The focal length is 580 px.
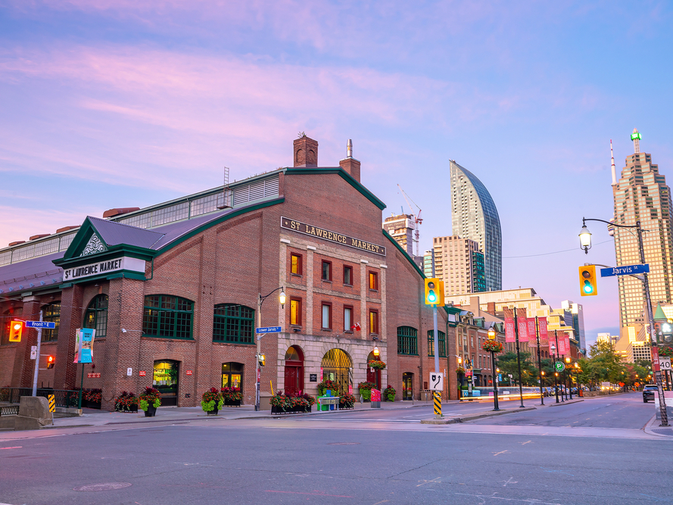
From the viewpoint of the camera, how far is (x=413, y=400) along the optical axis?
59.0 m

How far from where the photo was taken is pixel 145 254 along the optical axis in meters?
38.3

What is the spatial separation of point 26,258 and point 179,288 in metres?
35.9

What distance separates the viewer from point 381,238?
2382 inches

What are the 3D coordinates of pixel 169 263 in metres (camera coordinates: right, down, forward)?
(-11.62, 0.79, 40.20)

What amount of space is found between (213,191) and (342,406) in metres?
23.6

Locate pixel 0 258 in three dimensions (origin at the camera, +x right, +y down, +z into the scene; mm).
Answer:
(-41097, 739, 70329)

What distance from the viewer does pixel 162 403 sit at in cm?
3901

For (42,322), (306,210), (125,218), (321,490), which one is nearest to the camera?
(321,490)

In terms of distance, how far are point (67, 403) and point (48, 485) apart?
28951 millimetres

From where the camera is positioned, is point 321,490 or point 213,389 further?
point 213,389

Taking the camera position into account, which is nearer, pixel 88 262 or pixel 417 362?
pixel 88 262

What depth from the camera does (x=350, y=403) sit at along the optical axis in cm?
4454

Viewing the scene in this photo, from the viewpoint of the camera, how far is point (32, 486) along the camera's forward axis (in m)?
10.5

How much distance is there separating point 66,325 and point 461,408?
29.0 meters

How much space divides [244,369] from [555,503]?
123 ft

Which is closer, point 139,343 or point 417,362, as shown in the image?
point 139,343

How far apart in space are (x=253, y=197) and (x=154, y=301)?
16.6m

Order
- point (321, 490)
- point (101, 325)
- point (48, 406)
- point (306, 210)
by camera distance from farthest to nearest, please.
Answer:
point (306, 210)
point (101, 325)
point (48, 406)
point (321, 490)

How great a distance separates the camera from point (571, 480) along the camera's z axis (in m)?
10.7

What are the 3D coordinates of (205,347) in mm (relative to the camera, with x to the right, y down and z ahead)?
(-9354, 6811, 41183)

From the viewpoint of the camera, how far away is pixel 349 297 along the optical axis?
54.9 m

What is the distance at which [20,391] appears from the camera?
41524mm
